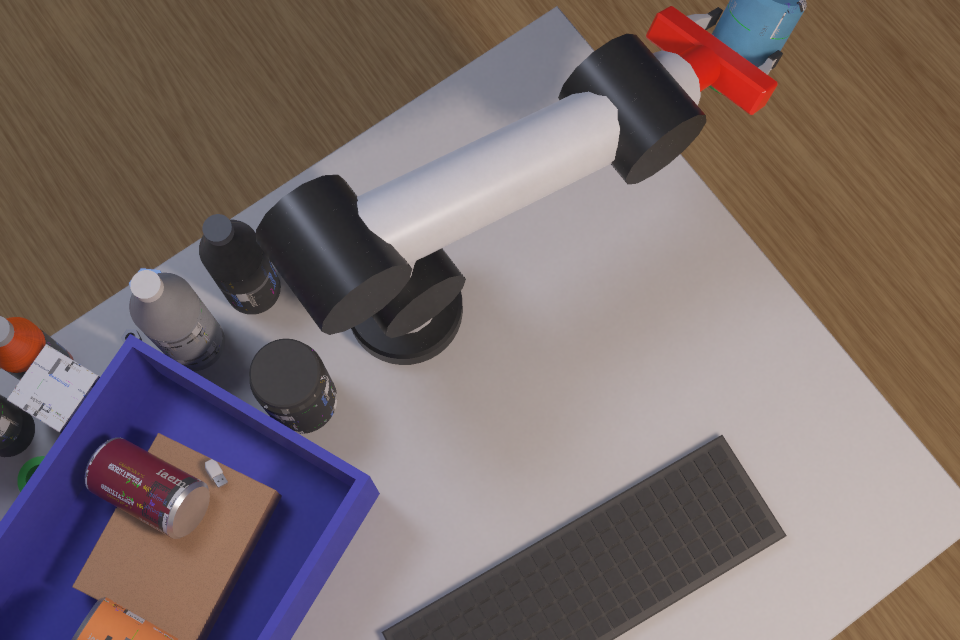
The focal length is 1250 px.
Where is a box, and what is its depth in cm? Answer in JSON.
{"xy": [187, 564], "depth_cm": 132.9}
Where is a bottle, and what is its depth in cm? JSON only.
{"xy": [175, 319], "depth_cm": 128.5}
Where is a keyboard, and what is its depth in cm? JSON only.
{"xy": [613, 560], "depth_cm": 135.8}
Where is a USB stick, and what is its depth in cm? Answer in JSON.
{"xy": [215, 473], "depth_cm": 134.5}
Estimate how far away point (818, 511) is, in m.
1.385
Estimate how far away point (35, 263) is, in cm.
229.6
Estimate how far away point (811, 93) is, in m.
2.377
